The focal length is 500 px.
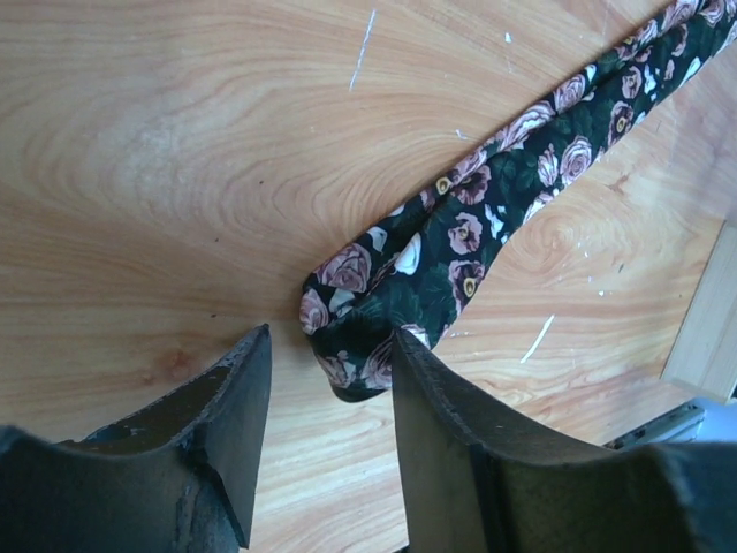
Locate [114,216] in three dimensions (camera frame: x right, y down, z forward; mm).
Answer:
(-59, -14, 111)

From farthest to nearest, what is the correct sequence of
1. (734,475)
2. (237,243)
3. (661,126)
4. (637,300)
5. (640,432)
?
(640,432), (637,300), (661,126), (237,243), (734,475)

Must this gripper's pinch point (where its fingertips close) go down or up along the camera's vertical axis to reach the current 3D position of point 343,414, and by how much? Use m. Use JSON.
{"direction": "down", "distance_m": 0.033}

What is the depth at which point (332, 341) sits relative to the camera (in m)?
0.146

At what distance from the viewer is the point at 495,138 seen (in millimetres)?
194

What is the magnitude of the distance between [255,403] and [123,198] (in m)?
0.056

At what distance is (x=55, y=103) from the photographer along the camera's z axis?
0.097 m

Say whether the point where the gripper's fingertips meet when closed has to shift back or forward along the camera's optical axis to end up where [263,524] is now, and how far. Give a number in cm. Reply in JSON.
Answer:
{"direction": "forward", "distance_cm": 2.8}

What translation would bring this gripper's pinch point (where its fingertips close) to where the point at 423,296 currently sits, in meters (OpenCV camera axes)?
(0.029, -0.012, 0.012)

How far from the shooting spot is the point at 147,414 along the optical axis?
8.2 cm

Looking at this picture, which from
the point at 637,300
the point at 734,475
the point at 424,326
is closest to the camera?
the point at 734,475

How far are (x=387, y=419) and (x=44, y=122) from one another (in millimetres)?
162

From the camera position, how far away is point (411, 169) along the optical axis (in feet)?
0.567

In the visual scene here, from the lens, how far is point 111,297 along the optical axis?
11.6cm

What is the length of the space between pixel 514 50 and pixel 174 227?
14.4 cm

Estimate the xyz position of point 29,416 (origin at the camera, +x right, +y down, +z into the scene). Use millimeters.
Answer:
(-80, 33, 111)

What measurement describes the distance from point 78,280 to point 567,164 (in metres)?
0.192

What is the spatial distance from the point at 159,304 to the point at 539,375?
23.7 cm

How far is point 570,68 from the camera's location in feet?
0.722

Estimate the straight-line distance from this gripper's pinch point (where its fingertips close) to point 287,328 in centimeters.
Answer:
1.7

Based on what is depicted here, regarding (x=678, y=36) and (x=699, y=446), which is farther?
(x=678, y=36)

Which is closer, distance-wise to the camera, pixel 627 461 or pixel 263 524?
pixel 627 461

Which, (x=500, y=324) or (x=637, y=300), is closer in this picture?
(x=500, y=324)

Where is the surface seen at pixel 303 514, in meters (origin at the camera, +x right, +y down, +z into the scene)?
(-0.025, 0.092, 0.190)

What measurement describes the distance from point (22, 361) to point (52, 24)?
0.234ft

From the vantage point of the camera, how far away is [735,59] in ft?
1.167

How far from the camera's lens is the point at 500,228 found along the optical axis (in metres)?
0.188
